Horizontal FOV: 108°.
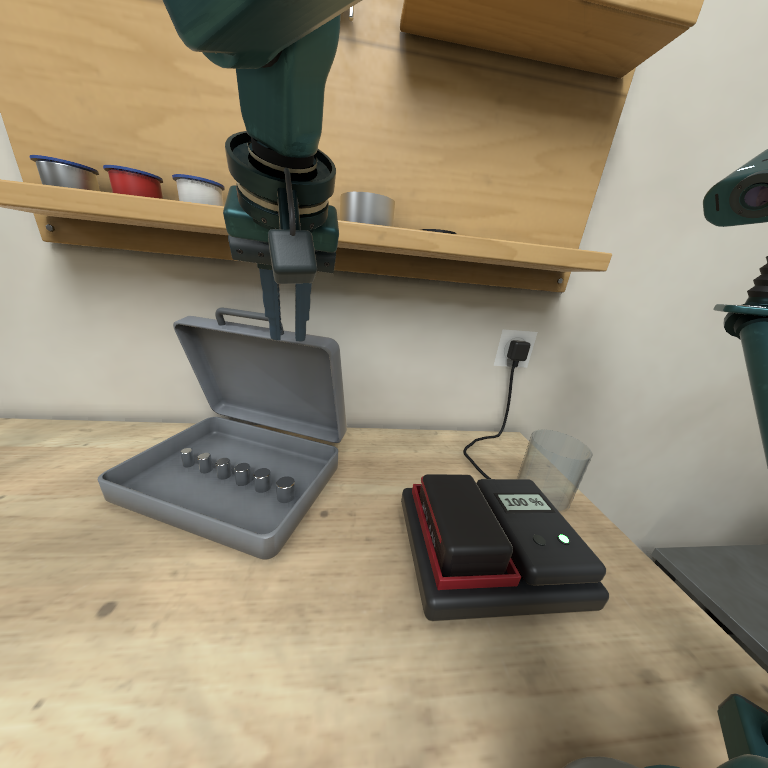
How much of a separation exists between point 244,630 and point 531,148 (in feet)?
2.393

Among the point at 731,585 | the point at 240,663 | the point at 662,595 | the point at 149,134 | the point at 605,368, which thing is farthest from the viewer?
the point at 731,585

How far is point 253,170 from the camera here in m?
0.165

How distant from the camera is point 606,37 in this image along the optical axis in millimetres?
351

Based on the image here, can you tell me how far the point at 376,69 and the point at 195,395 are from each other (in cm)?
61.3

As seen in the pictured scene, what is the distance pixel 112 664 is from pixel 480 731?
304 millimetres

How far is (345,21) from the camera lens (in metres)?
0.364

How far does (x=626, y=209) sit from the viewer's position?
19.71 inches

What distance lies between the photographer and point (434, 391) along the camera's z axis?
0.601 meters

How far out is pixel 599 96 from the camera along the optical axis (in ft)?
1.382

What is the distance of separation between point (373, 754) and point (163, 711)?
0.161 m

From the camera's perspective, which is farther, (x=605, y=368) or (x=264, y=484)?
(x=605, y=368)

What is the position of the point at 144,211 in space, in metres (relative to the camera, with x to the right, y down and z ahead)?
(-0.294, -0.212, 0.338)

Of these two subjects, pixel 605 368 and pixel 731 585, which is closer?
pixel 605 368

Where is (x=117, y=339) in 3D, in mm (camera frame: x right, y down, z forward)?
(-482, -80, 498)

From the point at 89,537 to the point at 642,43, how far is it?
922 mm

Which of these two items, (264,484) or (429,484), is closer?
(429,484)

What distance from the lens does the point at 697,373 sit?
2.141 ft

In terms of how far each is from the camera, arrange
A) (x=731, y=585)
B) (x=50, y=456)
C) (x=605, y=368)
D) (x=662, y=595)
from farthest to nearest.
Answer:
(x=731, y=585)
(x=605, y=368)
(x=50, y=456)
(x=662, y=595)

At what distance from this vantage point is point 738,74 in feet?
1.448

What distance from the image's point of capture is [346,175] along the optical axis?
0.427 metres

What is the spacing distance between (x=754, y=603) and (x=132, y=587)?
1287 millimetres

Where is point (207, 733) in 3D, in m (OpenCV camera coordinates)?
(-0.129, 0.255, 0.201)
